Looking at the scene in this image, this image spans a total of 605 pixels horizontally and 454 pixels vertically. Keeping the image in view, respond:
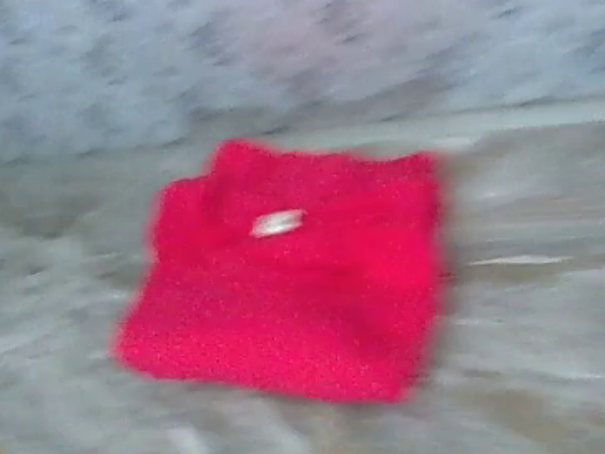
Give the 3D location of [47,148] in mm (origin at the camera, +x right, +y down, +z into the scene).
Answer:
(-283, -87, 725)

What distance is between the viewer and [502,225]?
43.6cm

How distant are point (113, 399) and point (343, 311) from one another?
20.8 cm

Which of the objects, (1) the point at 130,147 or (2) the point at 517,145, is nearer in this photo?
(2) the point at 517,145

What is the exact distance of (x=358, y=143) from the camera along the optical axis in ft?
1.741

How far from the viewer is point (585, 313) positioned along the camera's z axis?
38.4 centimetres

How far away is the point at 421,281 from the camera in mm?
405

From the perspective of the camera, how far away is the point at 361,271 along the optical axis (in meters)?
0.430

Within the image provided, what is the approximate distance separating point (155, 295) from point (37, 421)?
0.151 m

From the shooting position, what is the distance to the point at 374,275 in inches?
16.67

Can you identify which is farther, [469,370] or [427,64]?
[427,64]

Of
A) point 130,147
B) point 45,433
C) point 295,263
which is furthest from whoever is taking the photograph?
point 130,147

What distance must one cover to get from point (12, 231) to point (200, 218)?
0.905ft

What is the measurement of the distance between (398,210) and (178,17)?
0.231 m

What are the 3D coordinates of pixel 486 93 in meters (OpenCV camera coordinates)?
(0.144, -0.105, 0.504)

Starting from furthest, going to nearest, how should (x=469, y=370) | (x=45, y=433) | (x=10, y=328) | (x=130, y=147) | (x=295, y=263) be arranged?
(x=130, y=147), (x=10, y=328), (x=45, y=433), (x=295, y=263), (x=469, y=370)

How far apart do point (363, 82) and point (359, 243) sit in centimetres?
15.7

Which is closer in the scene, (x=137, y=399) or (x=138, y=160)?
(x=137, y=399)

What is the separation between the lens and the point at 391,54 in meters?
0.487

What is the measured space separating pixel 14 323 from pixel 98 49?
0.260m

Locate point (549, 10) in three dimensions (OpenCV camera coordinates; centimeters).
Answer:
(16.3, -14.3, 42.1)

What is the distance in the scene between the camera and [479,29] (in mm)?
448

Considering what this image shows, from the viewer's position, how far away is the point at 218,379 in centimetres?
44.6
